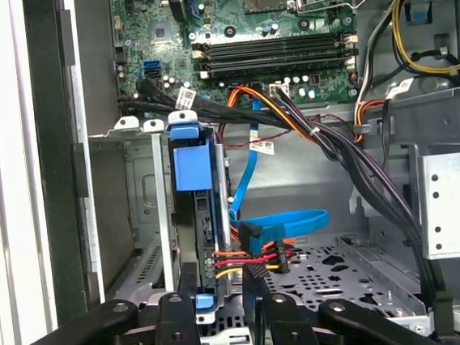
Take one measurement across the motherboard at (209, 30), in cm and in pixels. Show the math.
Real span: about 24.4 cm
Endpoints: (114, 30), (355, 30)
Apparent span = 355 - 114 = 241 px
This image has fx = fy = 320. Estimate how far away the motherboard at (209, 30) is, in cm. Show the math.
Distance from the camera = focal length * real span / apparent span = 320 * 24.4 / 241 = 32.4 cm
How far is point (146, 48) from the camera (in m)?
0.330
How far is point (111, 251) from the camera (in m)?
0.262
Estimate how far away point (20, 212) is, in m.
0.363
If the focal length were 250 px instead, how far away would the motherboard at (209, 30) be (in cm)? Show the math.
Distance from the camera = focal length * real span / apparent span = 250 * 24.4 / 241 = 25.3 cm
